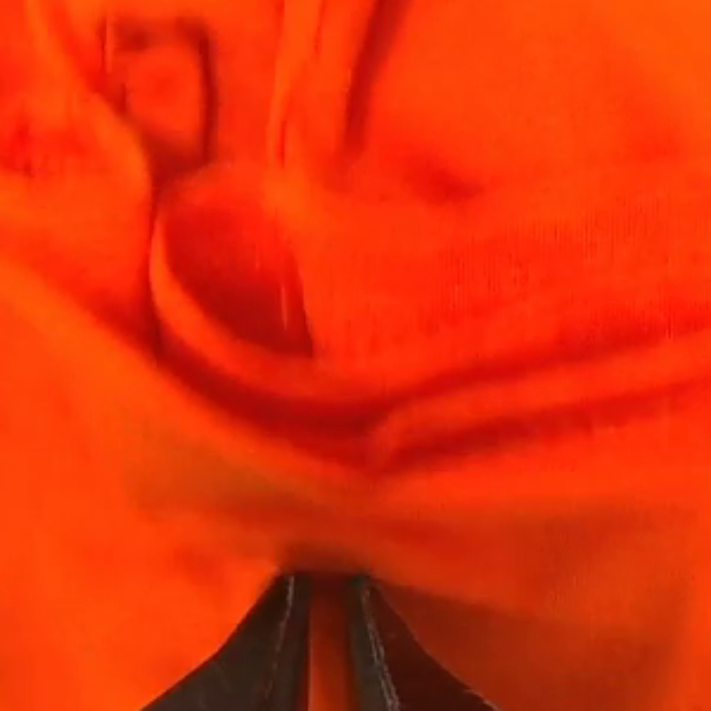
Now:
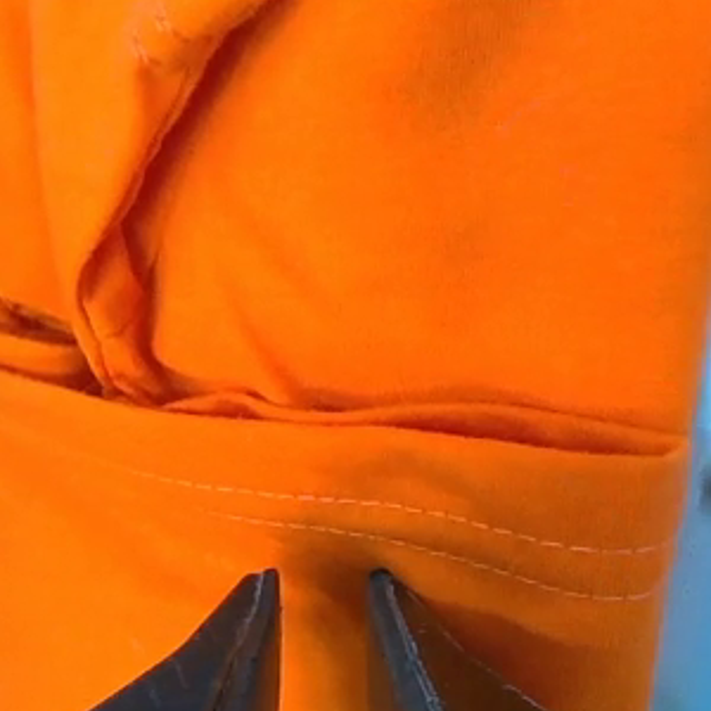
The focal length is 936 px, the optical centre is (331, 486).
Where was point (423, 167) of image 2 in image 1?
out of view
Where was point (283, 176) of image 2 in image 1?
out of view
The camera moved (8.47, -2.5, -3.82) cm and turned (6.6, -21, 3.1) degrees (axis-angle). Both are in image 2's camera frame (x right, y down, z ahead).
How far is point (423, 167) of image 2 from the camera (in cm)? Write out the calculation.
Match in image 1: out of view, so can't triangulate
Depth by eye: about 12.9 cm
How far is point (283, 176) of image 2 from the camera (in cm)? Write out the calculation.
Match in image 1: out of view, so can't triangulate
Depth by eye: about 14.2 cm
